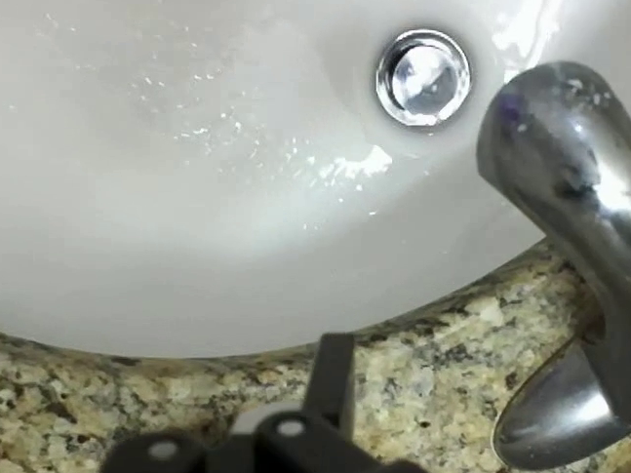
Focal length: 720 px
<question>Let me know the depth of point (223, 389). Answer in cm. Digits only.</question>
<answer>27.5</answer>
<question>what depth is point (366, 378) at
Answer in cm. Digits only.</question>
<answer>27.4</answer>
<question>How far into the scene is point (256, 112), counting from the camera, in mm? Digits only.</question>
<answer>270</answer>
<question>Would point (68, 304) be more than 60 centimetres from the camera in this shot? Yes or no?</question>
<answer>no</answer>
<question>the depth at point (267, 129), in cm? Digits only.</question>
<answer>27.0</answer>
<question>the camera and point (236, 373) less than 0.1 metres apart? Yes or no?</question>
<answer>no</answer>
